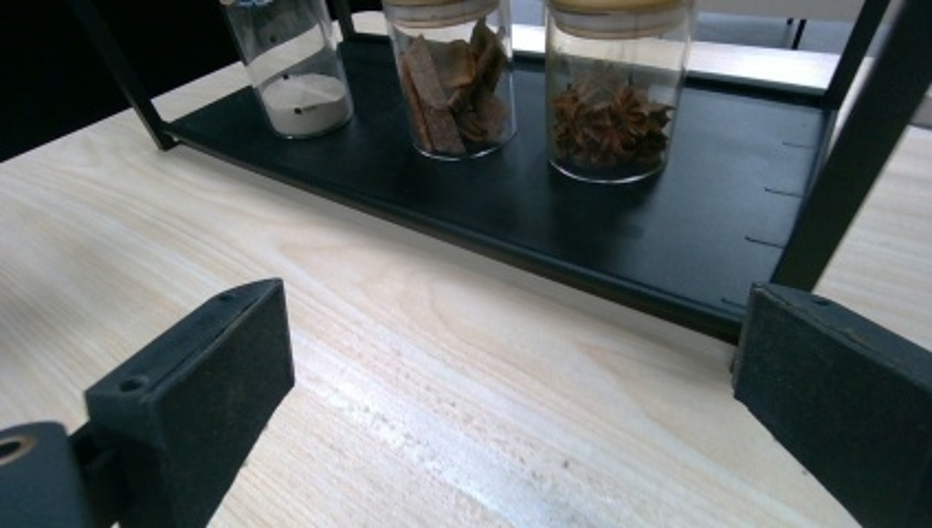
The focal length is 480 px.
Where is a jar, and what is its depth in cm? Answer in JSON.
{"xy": [616, 38], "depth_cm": 19.2}
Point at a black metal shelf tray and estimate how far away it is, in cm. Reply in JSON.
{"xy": [664, 245], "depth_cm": 20.2}
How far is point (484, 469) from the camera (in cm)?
15.0
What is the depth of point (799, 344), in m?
0.073
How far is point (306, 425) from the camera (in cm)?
16.8
